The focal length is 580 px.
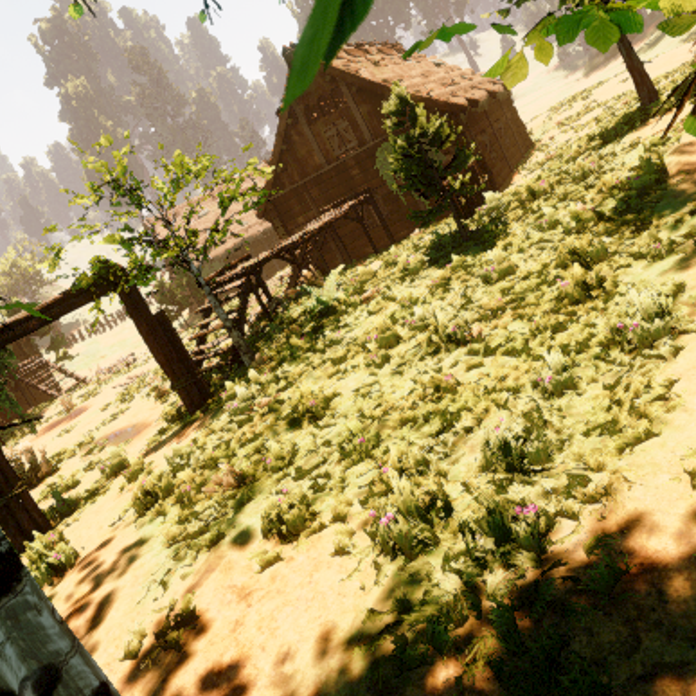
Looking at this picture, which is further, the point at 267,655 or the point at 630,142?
the point at 630,142

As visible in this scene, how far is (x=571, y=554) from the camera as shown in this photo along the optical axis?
13.6 ft

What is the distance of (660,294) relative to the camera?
6687 millimetres

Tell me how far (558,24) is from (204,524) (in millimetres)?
6724

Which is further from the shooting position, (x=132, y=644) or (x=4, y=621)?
(x=132, y=644)

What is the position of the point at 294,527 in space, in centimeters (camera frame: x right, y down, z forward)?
(-55, 177, 595)

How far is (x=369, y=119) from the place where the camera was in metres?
20.0

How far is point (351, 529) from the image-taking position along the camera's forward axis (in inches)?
218

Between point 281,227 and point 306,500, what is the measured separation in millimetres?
17958

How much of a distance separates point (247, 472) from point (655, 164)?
7.81 meters

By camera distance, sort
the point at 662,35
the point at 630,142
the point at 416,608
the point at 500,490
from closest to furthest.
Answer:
the point at 416,608, the point at 500,490, the point at 630,142, the point at 662,35

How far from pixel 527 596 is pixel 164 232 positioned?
40245mm

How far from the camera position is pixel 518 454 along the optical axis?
5002 millimetres

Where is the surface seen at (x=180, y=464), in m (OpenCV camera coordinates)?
(-2.55, 1.73, 8.87)

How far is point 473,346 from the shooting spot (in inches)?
307

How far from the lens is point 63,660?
113 centimetres

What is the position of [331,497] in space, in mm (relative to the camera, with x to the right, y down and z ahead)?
(-179, 1550, 6273)

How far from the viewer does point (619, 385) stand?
18.1 feet

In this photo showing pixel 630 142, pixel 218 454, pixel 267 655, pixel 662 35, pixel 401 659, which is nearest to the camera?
pixel 401 659

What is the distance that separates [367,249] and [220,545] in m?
16.9

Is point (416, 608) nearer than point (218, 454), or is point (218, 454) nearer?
point (416, 608)

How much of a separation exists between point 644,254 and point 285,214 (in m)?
16.9

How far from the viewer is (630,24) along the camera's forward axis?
1243 mm
